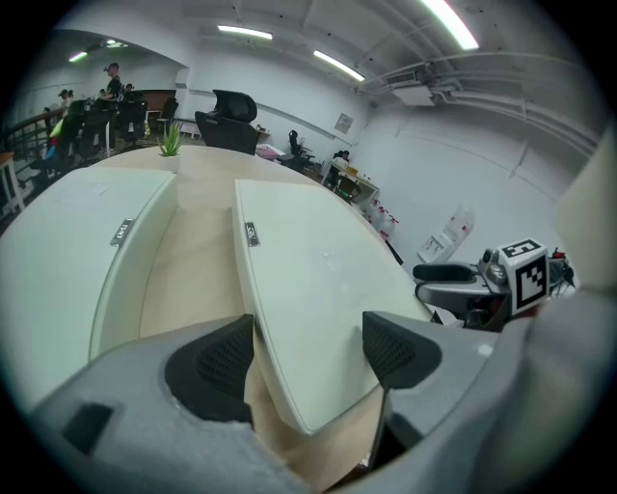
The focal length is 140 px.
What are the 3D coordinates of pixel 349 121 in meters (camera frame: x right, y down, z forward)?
(1.304, -3.807, 3.726)

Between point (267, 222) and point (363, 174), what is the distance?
13.689 feet

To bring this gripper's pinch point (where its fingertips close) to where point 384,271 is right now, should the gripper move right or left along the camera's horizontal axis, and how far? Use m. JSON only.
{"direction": "right", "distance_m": 0.074}

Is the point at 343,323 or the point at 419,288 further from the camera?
the point at 419,288

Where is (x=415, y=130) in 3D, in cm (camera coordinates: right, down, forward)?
(224.9, -234.4, 220.5)

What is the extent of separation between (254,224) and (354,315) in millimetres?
112

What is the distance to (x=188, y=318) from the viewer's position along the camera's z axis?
10.4 centimetres

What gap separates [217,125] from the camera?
590 millimetres

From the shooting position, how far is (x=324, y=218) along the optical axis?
0.17 meters

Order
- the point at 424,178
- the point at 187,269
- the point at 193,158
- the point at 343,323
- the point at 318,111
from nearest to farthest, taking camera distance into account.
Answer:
the point at 343,323 < the point at 187,269 < the point at 193,158 < the point at 424,178 < the point at 318,111

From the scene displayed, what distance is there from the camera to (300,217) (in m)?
0.15

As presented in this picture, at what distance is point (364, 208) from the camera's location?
3.07 meters

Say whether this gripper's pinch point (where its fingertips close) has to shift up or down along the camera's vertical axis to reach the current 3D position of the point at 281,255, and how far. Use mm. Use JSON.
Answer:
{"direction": "up", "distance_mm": 43}

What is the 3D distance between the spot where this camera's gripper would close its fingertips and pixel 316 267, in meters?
0.03

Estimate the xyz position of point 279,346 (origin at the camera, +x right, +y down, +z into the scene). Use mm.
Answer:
(-18, 65, 79)

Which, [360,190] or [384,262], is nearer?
[384,262]

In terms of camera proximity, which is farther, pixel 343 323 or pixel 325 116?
pixel 325 116

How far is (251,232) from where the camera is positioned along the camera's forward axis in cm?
11.6

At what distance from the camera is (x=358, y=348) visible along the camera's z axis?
0.09 meters

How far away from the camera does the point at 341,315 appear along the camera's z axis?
0.343 ft

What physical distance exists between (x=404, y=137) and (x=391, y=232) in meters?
2.23

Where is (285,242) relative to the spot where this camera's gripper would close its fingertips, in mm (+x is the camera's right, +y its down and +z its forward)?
(-27, -53, 14)

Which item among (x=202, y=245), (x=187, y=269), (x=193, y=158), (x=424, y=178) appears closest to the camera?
(x=187, y=269)

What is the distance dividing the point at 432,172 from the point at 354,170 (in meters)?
1.47

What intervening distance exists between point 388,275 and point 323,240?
0.264ft

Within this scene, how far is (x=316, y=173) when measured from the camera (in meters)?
4.46

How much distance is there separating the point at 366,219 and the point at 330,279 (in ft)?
9.59
